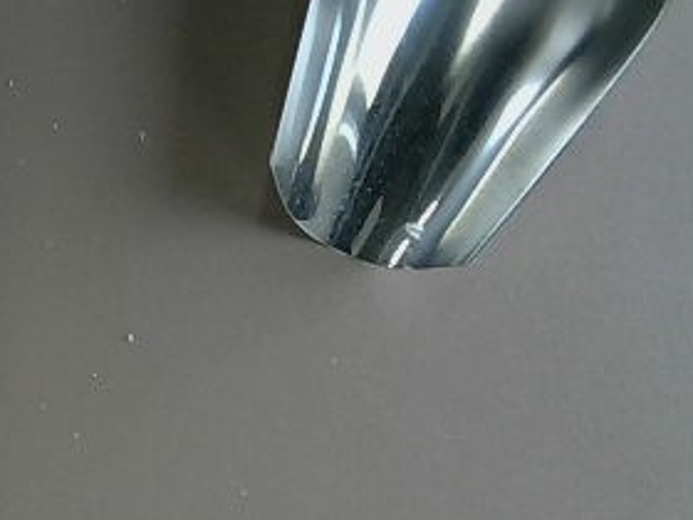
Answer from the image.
The distance of the surface at (580, 380) from the surface at (261, 494) is about 110 millimetres.
The actual distance between the surface at (347, 125) and the surface at (73, 122) is close to 85 millimetres.
The surface at (582, 53) lies at roughly 352 millimetres from the camera.
The depth of the surface at (73, 122) is 352 millimetres.
The distance between the lens and the surface at (686, 409) is 386 millimetres.
The depth at the surface at (493, 397) is 375 millimetres.
